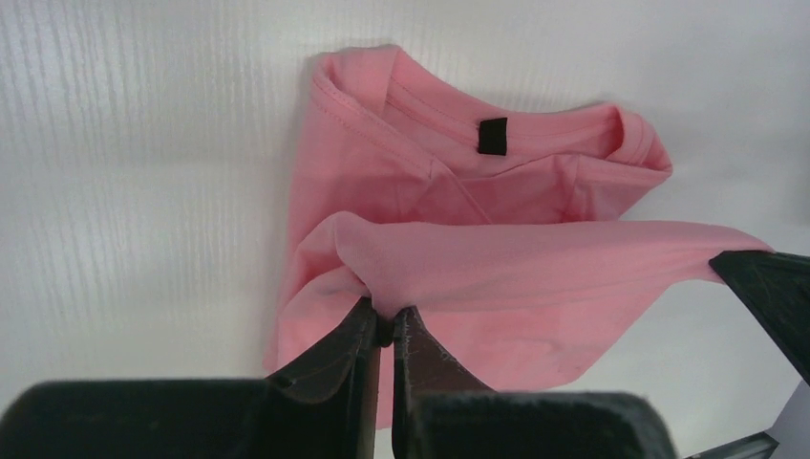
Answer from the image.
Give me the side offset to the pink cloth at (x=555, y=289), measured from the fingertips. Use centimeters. 7.6 cm right
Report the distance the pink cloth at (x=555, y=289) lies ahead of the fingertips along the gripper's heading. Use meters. 0.028 m
